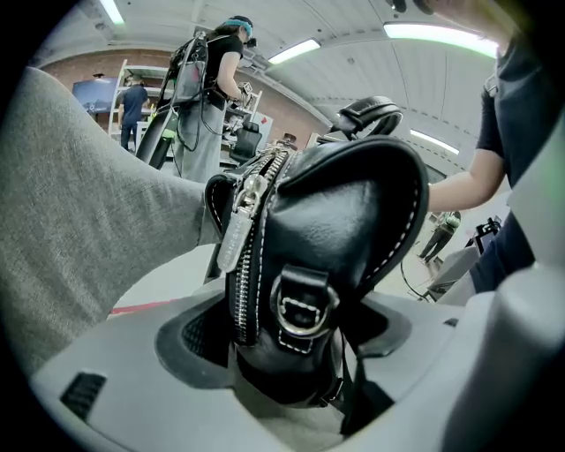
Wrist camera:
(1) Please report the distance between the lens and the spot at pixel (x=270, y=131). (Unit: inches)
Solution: Roughly 124.4 inches.
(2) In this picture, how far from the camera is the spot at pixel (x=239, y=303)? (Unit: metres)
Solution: Roughly 0.084 metres.
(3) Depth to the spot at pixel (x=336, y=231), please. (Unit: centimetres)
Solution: Roughly 6.7 centimetres.
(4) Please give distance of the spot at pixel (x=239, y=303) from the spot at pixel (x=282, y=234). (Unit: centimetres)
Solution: Roughly 5.9 centimetres.
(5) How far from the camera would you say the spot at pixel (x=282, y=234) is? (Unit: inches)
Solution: Roughly 2.9 inches.
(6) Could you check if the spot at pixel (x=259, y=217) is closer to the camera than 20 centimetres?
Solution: Yes.
